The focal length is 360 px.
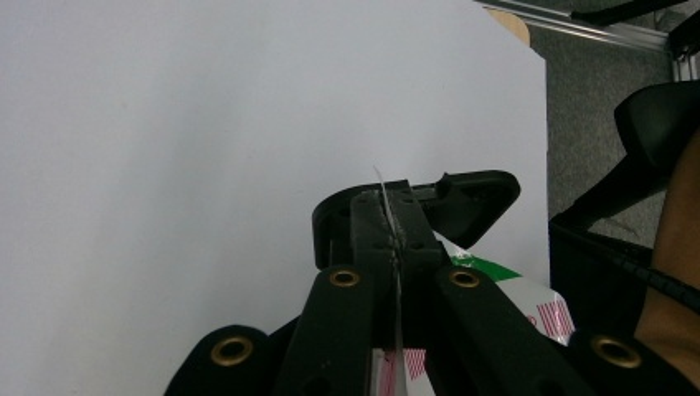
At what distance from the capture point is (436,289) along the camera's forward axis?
0.071 meters

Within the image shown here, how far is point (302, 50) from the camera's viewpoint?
30.8 centimetres

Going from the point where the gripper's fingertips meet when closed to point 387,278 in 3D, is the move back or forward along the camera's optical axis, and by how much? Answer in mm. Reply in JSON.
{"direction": "back", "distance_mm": 32}

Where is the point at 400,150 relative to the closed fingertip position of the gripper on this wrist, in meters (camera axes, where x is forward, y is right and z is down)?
(0.177, 0.031, -0.046)

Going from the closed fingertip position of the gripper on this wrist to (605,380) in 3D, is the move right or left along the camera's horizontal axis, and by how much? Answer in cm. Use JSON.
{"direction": "right", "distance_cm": 2.7}

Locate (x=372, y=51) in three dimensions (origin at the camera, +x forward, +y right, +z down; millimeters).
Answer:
(314, 19, -128)

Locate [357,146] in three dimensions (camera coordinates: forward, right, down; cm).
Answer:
(28.9, 0.6, -4.2)

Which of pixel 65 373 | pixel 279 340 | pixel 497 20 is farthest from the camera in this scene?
pixel 497 20

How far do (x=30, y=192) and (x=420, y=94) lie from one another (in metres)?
0.307

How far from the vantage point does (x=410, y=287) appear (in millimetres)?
80

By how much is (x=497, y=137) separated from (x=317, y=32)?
0.593 feet

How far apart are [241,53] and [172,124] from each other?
8.3 centimetres

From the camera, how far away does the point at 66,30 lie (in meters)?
0.294

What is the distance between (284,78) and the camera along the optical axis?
299mm

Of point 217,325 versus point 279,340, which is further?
point 217,325

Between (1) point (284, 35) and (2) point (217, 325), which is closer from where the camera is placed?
(2) point (217, 325)

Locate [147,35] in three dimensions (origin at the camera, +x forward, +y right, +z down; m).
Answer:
(0.299, -0.170, -0.137)

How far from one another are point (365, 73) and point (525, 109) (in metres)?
0.143

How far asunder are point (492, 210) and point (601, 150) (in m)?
1.199

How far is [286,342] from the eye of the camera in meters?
0.062

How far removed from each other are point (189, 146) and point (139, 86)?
2.65 inches

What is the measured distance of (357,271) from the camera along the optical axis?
0.074m

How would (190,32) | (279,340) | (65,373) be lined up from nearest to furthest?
(279,340)
(65,373)
(190,32)

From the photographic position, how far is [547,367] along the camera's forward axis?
1.98 inches

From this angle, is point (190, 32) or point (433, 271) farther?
point (190, 32)

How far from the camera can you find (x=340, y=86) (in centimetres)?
30.2

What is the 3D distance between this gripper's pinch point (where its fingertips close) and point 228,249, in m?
0.177
